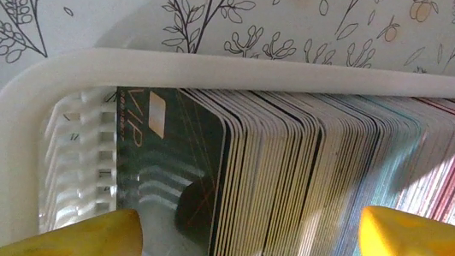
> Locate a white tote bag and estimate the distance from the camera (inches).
I can't see the white tote bag here.
> Could you tell me how far to the left or right the credit cards near column 313, row 174 is from the fingers?
0.6 inches right
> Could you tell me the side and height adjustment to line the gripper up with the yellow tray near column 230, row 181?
There isn't a yellow tray in this view.
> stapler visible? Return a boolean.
False
> Point to the tray.
column 228, row 67
> Where in the image do you see a dark green card, and how far from the camera (in inches)?
column 176, row 166, 3.2 inches
